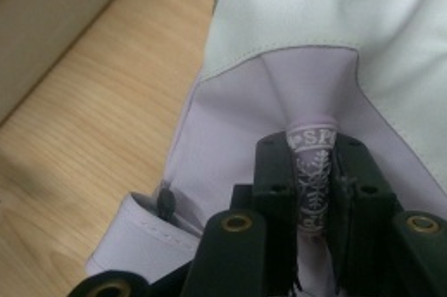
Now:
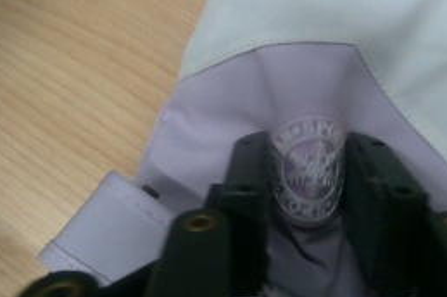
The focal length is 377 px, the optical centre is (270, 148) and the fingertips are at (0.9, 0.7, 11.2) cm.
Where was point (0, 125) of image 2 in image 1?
[75, 142]
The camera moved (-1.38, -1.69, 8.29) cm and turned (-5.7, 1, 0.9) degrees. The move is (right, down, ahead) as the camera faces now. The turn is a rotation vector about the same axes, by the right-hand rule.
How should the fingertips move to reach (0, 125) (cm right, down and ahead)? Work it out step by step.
In image 1: (75, 142)
Lens distortion: small
With the camera's turn undone = (75, 142) rotated by (5.7, -1, -0.9) degrees = (65, 107)
Parallax in x = 65 - 0 = 65 px
Pixels from centre = 65 - 270 = -205 px
Depth = (focal length · move right - pixels from centre · move ahead) / parallax = (377 · (-1.38) - (-205) · 8.29) / 65 = (-520.26 - (-1699.45)) / 65 = 1179.19 / 65 = 18.1 cm
Right of the camera ≈ -13.1 cm
Down from the camera ≈ -1.1 cm
From the fingertips = (right, down, depth) - fingertips = (-13.1, -1.1, 18.1) - (0.9, 0.7, 11.2) = (-14.0, -1.8, 6.9) cm
Between the fingers? no
